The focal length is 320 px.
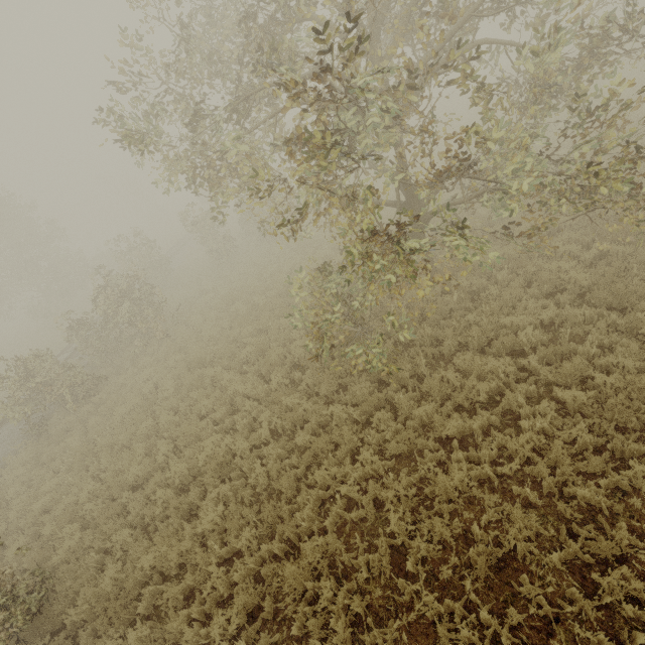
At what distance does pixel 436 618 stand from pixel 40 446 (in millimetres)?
14154

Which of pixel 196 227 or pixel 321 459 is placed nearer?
pixel 321 459

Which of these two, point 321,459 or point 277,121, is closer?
point 321,459

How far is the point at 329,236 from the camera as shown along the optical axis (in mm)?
17625

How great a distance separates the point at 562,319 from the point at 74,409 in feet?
54.4

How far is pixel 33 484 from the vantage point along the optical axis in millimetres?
10742

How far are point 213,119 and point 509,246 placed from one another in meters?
9.00

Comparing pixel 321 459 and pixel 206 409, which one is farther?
pixel 206 409

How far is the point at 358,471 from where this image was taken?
6527 mm

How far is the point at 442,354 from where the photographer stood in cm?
844

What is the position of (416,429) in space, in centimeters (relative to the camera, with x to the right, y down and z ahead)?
(205, 234, 703)

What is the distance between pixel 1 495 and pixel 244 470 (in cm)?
932

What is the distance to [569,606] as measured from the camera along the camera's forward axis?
4.11 m

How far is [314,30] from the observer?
3.24m

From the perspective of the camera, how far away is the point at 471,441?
250 inches

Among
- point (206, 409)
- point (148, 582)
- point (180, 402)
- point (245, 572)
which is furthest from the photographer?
point (180, 402)

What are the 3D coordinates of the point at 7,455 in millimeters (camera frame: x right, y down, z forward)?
(-12344, 5195, 12641)

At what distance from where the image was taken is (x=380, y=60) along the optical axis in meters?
7.44

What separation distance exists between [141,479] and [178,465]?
1934mm

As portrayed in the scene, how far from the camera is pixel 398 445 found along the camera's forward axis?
22.0 feet

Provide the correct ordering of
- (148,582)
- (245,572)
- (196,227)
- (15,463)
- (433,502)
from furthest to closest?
(196,227) > (15,463) > (148,582) > (245,572) > (433,502)

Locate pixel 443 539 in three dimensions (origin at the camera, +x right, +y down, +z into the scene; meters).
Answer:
(2.00, 3.59, 5.32)
